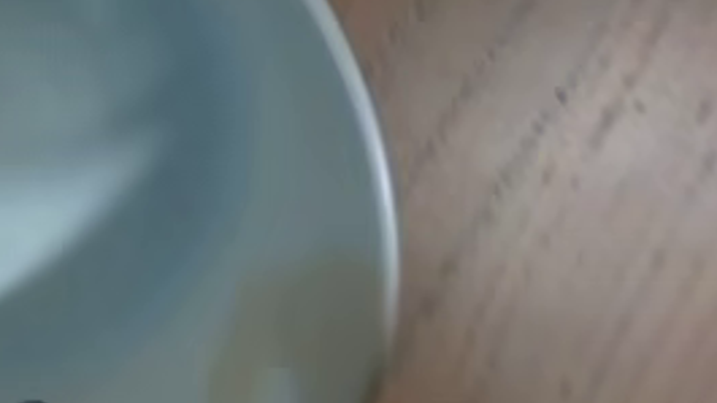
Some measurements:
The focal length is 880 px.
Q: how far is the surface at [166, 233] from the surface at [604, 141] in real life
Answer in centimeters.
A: 6.7 cm
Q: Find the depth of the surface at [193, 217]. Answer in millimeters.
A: 130 mm
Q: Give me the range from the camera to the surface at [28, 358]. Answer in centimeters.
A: 13.4 cm
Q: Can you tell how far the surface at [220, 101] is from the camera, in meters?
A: 0.123 m
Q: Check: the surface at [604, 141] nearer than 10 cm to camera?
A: no
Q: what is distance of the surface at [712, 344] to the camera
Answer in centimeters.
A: 15.8 cm
